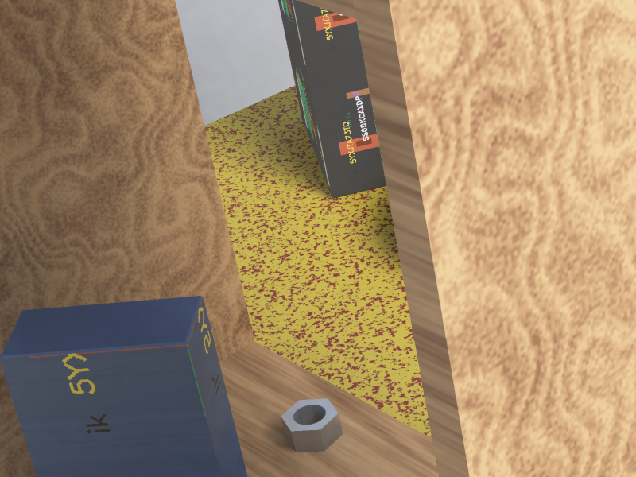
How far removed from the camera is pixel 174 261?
2.322 ft

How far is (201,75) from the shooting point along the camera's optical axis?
47.18 inches

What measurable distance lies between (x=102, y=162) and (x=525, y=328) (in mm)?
351

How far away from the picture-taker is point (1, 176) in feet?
2.117

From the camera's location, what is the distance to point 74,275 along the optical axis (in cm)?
67.9

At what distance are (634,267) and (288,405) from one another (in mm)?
357

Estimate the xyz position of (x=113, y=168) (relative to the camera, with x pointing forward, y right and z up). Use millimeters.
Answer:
(676, -76, 26)

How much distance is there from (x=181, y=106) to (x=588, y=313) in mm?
354

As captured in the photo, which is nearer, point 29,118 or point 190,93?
point 29,118

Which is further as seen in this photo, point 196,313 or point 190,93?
point 190,93

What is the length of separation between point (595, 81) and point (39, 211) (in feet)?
1.177

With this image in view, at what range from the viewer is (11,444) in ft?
2.242

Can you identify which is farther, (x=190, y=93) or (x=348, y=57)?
(x=348, y=57)

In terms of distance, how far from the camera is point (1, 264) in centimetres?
65.6

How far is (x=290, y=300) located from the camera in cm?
78.8

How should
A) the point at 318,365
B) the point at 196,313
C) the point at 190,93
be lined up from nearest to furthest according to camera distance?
the point at 196,313 → the point at 190,93 → the point at 318,365

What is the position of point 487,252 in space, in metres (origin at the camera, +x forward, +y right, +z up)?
(0.331, 0.031, -0.003)

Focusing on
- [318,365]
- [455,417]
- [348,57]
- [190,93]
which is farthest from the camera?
[348,57]

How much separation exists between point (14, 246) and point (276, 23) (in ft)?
1.915

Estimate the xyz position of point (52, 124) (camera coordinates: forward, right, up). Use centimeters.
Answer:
(65.3, -9.5, 4.1)

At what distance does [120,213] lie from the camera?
2.244ft

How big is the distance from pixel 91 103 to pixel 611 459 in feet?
1.094

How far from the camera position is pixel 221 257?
28.46 inches
